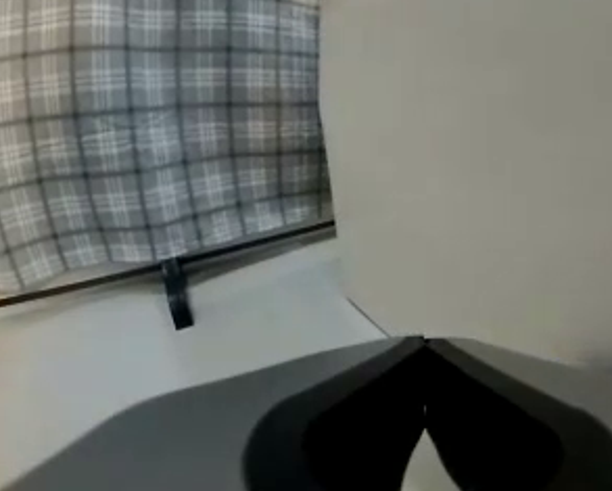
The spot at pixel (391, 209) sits 0.31 meters from the camera.
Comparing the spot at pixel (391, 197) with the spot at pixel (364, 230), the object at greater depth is the spot at pixel (364, 230).
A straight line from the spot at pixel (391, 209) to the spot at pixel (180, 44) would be 0.36 meters long.
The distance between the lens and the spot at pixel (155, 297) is 0.49 meters.
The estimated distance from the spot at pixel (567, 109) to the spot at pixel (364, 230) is 0.26 meters.
